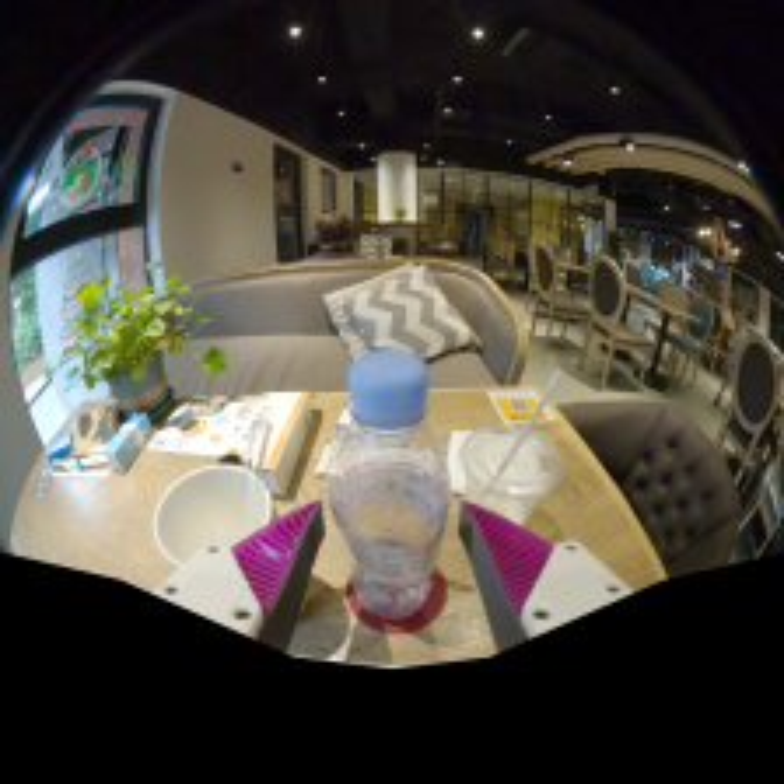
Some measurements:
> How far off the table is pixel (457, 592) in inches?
0.0 inches
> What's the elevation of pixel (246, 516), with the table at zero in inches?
3.8 inches
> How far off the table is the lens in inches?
10.8 inches
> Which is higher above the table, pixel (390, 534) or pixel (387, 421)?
pixel (387, 421)
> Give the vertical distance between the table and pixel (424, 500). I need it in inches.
7.0 inches
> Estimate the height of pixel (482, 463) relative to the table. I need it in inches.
4.2 inches
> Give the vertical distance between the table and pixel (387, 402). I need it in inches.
8.7 inches
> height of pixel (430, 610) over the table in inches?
0.0 inches
